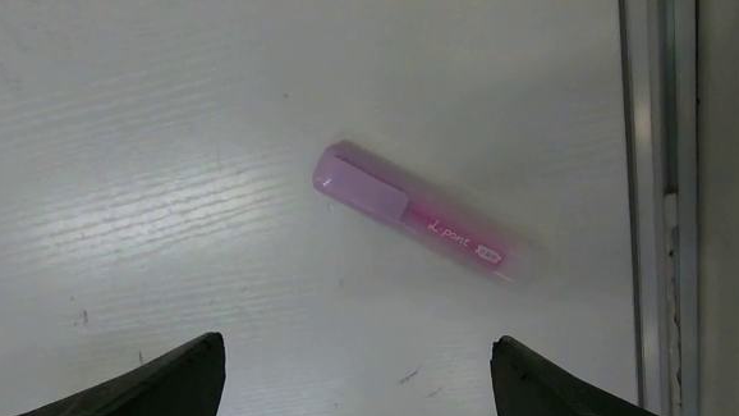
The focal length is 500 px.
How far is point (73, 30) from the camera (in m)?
0.23
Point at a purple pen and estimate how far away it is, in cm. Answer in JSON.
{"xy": [352, 176], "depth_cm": 23.4}
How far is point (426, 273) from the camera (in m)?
0.26
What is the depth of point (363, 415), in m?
0.28
